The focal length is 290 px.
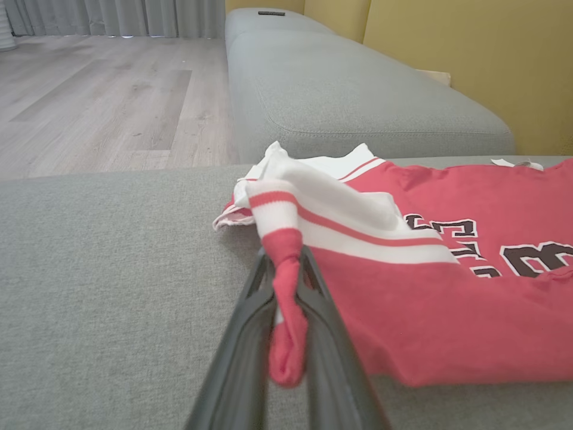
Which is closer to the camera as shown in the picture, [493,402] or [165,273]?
[493,402]

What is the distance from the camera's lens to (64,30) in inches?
112.36

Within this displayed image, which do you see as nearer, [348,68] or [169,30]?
[348,68]

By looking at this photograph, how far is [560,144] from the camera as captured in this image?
592 mm

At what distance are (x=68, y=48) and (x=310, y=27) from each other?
2211 millimetres

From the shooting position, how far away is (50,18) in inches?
109.18

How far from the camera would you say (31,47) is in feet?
7.839

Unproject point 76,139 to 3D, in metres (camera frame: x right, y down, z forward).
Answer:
(-0.830, -0.299, 1.137)

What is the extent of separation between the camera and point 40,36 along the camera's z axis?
2.776 meters

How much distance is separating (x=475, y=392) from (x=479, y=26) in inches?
37.34

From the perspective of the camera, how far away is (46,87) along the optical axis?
5.232 ft

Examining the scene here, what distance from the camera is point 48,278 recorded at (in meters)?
0.183

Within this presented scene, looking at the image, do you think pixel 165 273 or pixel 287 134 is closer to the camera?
pixel 165 273

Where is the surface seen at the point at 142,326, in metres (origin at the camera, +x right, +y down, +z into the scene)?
(-0.081, 0.063, 0.159)

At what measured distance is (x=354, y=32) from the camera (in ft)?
4.864

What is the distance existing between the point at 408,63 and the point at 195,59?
1.830 metres

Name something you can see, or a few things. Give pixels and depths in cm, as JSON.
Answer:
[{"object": "yellow backrest", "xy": [528, 71], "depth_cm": 63.8}]

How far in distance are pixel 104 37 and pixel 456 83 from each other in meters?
3.339
